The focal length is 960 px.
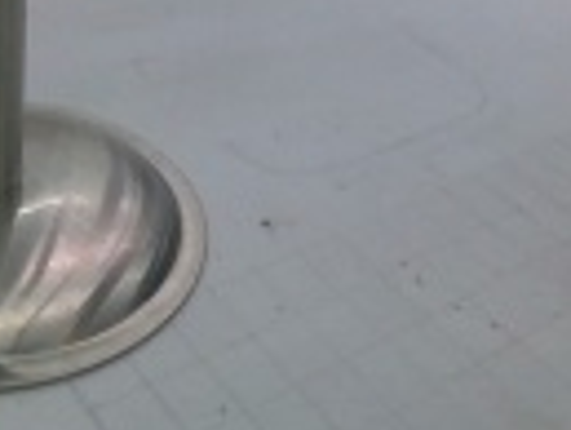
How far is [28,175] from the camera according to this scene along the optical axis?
0.351 meters

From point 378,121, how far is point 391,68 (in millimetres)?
52

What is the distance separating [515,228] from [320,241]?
8.3cm

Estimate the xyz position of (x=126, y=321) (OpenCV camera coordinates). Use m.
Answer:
(-0.051, 0.033, 0.310)

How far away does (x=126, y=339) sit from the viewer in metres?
0.304

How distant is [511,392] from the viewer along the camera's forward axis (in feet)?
1.047

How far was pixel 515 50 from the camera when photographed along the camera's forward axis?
1.674ft

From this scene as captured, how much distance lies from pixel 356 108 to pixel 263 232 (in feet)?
0.343

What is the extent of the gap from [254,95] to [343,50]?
6.9 cm

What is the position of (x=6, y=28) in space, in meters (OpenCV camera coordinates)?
(-0.084, -0.056, 0.284)

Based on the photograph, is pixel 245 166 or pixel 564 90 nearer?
pixel 245 166

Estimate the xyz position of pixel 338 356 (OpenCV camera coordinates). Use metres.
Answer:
(0.017, 0.045, 0.317)

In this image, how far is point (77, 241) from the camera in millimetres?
331

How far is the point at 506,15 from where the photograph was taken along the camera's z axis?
542mm

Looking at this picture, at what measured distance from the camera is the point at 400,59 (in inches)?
18.92

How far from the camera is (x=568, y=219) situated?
0.398 meters

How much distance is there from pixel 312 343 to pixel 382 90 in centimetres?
17.2

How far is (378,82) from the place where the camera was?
0.461 meters

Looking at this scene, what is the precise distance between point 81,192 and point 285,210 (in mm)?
78
